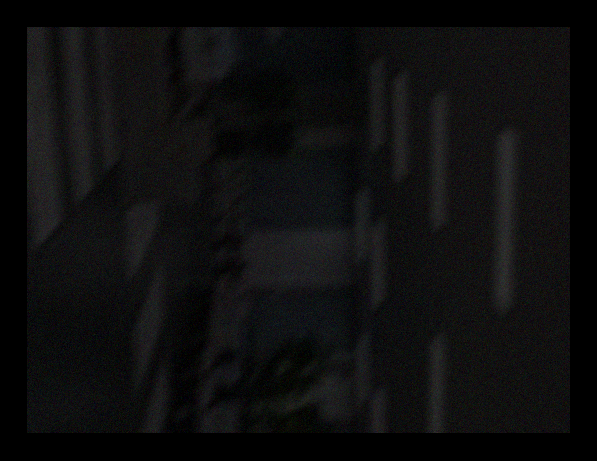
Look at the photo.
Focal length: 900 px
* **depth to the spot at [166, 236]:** 9.0 m.
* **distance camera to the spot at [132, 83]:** 6.7 m.
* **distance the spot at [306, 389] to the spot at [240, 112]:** 3.8 m.
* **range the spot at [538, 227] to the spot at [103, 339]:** 2.7 m.
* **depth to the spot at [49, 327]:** 4.3 m.
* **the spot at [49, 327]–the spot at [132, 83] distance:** 2.9 m.
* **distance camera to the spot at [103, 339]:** 5.7 m.
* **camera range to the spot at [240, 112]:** 12.1 m.
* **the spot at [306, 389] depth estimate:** 10.8 m.
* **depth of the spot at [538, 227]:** 5.9 m.
